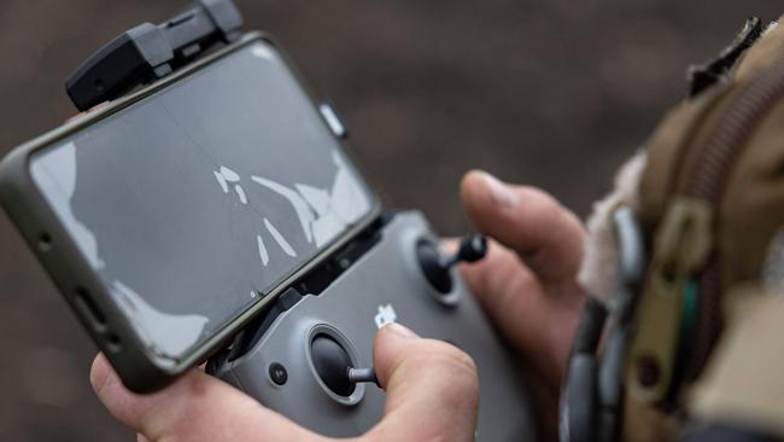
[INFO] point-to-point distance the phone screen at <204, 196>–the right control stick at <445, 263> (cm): 13.5
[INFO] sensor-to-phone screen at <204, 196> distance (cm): 53.6
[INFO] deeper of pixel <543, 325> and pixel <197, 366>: pixel <543, 325>
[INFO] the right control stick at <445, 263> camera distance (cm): 63.5
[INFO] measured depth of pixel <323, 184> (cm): 60.0
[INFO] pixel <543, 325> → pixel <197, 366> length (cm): 19.8
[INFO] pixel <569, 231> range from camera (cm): 67.3
